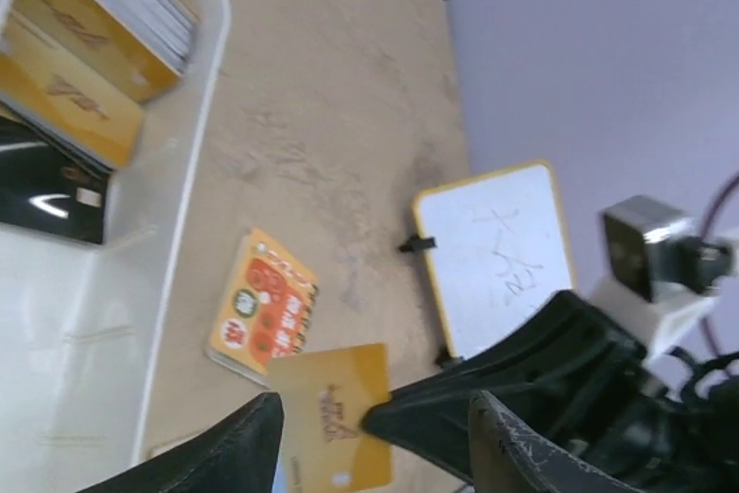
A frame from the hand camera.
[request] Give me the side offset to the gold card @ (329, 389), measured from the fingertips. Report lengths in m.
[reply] That's 0.025 metres left.
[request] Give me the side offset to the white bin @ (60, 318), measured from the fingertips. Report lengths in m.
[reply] That's 0.181 metres left.
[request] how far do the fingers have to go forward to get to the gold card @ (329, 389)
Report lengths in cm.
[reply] Close to 5.5 centimetres.
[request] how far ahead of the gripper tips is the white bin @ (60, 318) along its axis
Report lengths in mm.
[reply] 114 millimetres in the pointing direction.
